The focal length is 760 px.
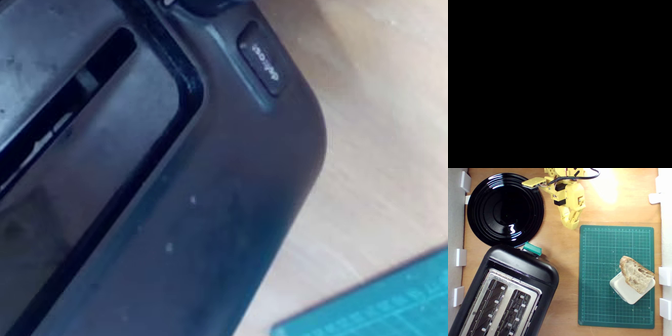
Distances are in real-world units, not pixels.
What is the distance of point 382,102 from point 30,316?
0.21 meters

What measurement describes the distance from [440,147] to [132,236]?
0.18 m

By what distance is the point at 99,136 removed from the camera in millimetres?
247

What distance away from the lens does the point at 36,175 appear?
0.23 metres

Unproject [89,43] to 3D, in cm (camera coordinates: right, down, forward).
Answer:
(-4.3, -4.0, 25.0)

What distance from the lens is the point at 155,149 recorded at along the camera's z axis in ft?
0.86

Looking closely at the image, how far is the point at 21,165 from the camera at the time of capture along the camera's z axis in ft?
0.74

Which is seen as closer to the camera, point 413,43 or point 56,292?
point 56,292

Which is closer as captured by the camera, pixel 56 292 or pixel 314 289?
pixel 56 292

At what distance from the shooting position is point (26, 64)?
9.08 inches

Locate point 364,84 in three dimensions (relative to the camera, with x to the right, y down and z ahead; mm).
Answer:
(68, -41, 366)

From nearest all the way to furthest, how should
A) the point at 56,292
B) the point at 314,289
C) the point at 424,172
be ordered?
1. the point at 56,292
2. the point at 424,172
3. the point at 314,289

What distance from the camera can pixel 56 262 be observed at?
23.0 centimetres

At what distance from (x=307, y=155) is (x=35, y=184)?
13.4 centimetres

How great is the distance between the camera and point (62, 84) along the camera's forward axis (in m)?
0.24

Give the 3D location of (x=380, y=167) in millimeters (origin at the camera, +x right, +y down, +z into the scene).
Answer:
(83, 0, 402)

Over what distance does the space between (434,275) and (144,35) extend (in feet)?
0.83

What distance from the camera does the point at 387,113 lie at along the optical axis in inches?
14.58

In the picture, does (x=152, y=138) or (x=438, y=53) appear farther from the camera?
(x=438, y=53)

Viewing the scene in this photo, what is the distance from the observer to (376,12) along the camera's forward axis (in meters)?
0.33

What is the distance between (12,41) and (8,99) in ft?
0.06

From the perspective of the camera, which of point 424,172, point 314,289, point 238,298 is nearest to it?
point 238,298
